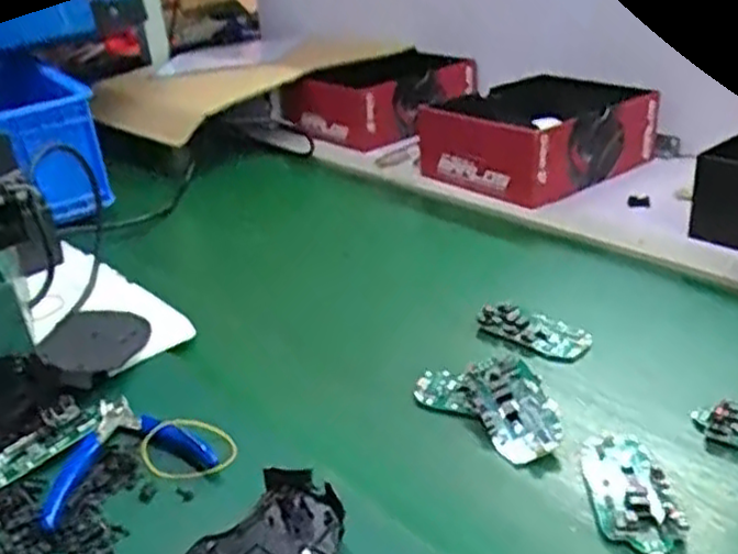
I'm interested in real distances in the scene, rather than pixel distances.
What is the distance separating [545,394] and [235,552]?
0.789ft

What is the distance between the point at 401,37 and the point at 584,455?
97.0 centimetres

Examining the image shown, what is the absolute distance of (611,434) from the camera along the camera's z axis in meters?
0.512

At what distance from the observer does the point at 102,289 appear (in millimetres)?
750

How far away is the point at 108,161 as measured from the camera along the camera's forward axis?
895mm

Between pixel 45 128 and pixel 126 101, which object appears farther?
pixel 126 101

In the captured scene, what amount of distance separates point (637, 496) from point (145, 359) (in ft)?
1.282

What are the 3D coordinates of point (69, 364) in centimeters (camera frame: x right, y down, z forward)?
(-23.4, 6.8, 60.7)

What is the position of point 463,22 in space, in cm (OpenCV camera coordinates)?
(16.8, -45.1, 137.6)

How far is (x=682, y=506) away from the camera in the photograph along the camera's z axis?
1.487 feet

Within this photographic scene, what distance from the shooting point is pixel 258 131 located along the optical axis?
1105mm

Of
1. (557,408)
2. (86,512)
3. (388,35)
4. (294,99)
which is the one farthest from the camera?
(388,35)

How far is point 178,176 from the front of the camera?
0.992 metres

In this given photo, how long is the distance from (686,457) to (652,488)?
4.7 cm

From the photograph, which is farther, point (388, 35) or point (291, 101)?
point (388, 35)

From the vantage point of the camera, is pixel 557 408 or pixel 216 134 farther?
pixel 216 134

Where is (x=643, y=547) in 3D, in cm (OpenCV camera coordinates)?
(15.3, 15.1, 43.3)

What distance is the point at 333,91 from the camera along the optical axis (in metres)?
1.097

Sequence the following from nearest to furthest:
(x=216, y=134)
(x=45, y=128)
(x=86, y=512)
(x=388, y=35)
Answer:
(x=86, y=512), (x=45, y=128), (x=216, y=134), (x=388, y=35)

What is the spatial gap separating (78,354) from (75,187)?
282 millimetres

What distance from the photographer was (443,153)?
3.100 feet

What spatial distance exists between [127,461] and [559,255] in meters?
0.457

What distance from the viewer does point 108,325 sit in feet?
2.178
